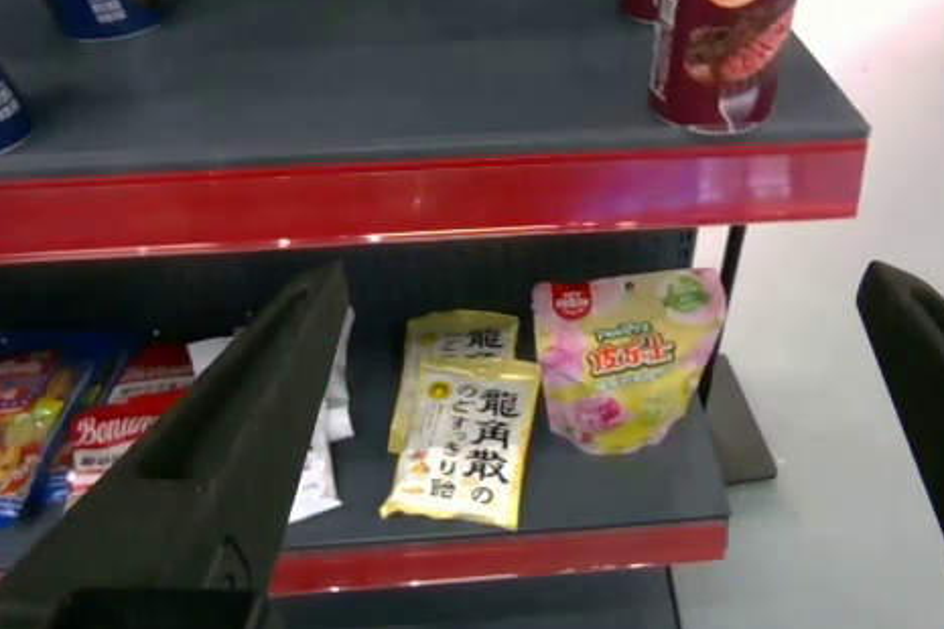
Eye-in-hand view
Query: If this photo were cropped to just its left half, would most of the pink-green pouch survive the crop?
A. yes
B. no
Result: B.
Query: A puck slides from the pink-green pouch horizontally toward the right border of the image. Will it go over the image's central vertical line?
A. no
B. yes
Result: A.
